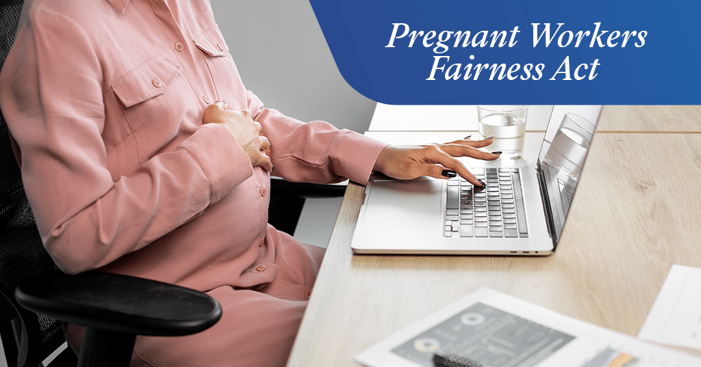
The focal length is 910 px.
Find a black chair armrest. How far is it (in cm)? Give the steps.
Pixel: (118, 303)
Endpoints: (16, 290), (221, 315)
Apparent size = √((221 − 16)² + (315 − 290)²) = 207 px
True size ≈ 22.5 cm
Depth = focal length × true size ÷ apparent size = 910 × 22.5 ÷ 207 = 98.9 cm
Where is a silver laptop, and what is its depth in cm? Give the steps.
Pixel: (484, 210)
Endpoints: (351, 247), (582, 165)
Apparent size = √((582 − 351)² + (247 − 165)²) = 245 px
True size ≈ 32.5 cm
Depth = focal length × true size ÷ apparent size = 910 × 32.5 ÷ 245 = 120.7 cm
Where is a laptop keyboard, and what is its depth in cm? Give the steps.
Pixel: (487, 205)
Endpoints: (445, 213), (522, 199)
Apparent size = √((522 − 445)² + (213 − 199)²) = 78 px
True size ≈ 10.4 cm
Depth = focal length × true size ÷ apparent size = 910 × 10.4 ÷ 78 = 121.3 cm
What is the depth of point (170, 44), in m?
1.241
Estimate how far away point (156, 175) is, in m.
1.090
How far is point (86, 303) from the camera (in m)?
0.988
